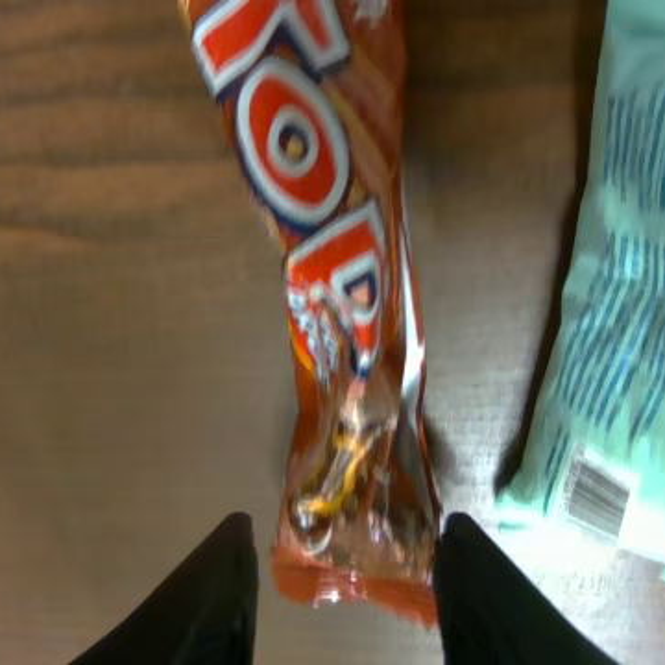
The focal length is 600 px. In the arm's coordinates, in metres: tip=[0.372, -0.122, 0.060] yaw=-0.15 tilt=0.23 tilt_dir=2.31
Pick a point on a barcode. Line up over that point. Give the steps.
Barcode: at (599, 495)
Going straight down, the gripper lands at: (368, 437)
Error right in the image ≈ 0.049 m
Error up in the image ≈ -0.008 m
Image right, in the arm's axes = (cos(yaw), sin(yaw)) = (cos(-0.15), sin(-0.15)) = (0.989, -0.149)
Image up, in the arm's axes = (-sin(yaw), cos(yaw)) = (0.149, 0.989)
Move = error right · image right + error up · image up = 0.049 · (0.989, -0.149) + (-0.008) · (0.149, 0.989) = (0.047, -0.015) m
Target = tip + move = (0.372, -0.122) + (0.047, -0.015) = (0.419, -0.137) m
Distance to move = √(0.047² + (-0.015)²) = 0.049 m
Already lined up (within 0.02 m)? 0.049 ≥ 0.02, so no
